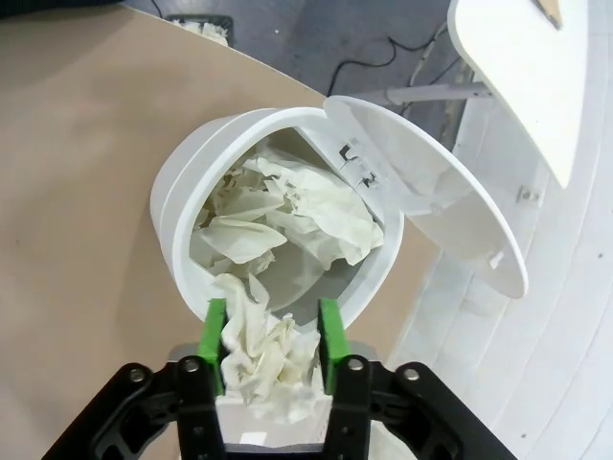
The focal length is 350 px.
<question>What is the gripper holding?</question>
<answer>It is holding a crumpled piece of pale, tissue-like paper.</answer>
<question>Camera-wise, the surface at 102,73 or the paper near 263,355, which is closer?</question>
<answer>paper near 263,355</answer>
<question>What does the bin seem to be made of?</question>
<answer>White plastic</answer>
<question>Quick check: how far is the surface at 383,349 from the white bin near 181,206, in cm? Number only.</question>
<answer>38.5</answer>
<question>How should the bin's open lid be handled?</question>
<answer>Gently, without straining the hinge</answer>
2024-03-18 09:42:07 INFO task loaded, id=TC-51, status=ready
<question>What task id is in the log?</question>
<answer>TC-51</answer>
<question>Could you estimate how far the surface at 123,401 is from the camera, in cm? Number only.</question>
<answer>8.1</answer>
